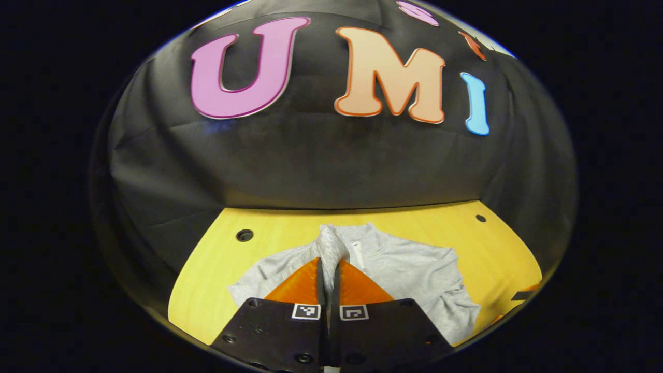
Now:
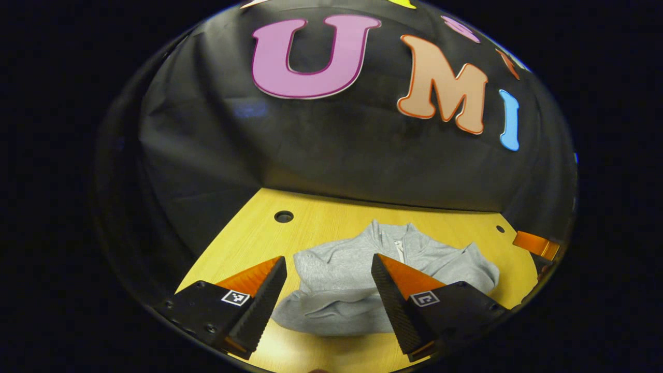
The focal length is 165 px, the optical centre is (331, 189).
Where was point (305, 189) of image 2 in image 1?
[263, 205]
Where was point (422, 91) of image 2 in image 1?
[363, 87]
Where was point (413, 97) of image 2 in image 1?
[352, 94]
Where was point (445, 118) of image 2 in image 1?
[396, 111]
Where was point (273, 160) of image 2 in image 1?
[225, 181]
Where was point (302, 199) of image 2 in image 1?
[263, 215]
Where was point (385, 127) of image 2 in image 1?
[327, 132]
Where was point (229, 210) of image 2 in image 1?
[199, 233]
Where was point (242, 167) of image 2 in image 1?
[201, 190]
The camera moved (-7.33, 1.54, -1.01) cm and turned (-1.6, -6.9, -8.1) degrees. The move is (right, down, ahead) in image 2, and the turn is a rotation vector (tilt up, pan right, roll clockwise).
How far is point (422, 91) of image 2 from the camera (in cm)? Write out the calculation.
Same point in image 1: (363, 87)
Lens distortion: too large to triangulate
Estimated depth ≈ 28.1 cm
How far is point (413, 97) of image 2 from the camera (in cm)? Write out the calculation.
Same point in image 1: (352, 94)
Lens distortion: too large to triangulate
Estimated depth ≈ 29.4 cm
